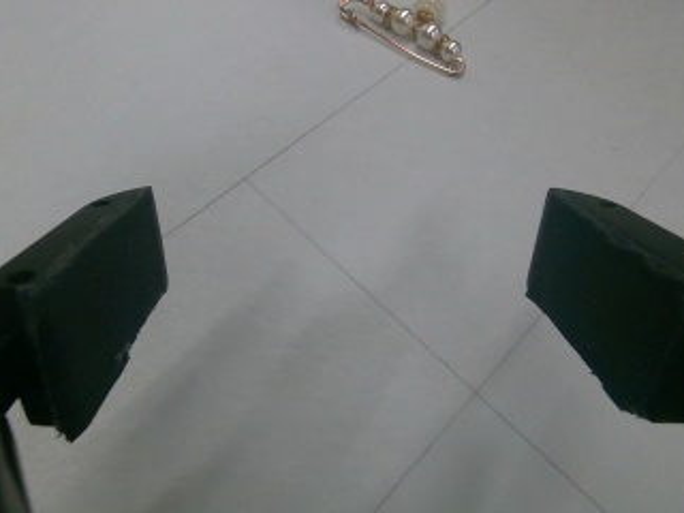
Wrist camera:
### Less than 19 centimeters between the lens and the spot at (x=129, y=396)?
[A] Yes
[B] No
A

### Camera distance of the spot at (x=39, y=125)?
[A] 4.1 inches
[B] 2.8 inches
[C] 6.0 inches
C

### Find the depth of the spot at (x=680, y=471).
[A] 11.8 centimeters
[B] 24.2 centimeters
A

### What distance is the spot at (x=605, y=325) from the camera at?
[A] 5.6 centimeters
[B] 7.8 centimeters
B

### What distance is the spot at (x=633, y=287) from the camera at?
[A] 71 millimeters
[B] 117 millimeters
A

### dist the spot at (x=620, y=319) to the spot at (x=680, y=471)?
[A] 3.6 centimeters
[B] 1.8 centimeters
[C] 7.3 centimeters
C

